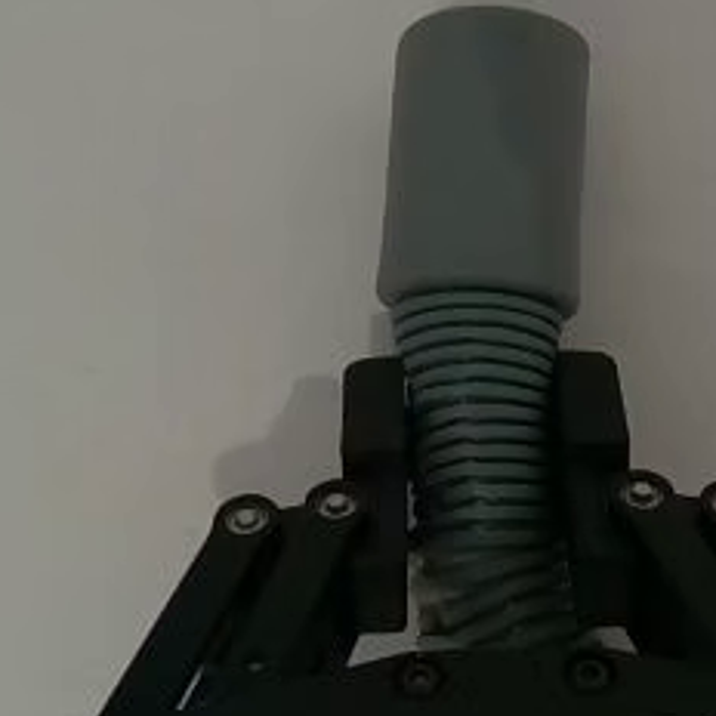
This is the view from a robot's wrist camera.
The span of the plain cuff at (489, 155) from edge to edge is 3 cm.
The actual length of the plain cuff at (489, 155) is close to 4 cm.
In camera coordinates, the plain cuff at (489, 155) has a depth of 18 cm.
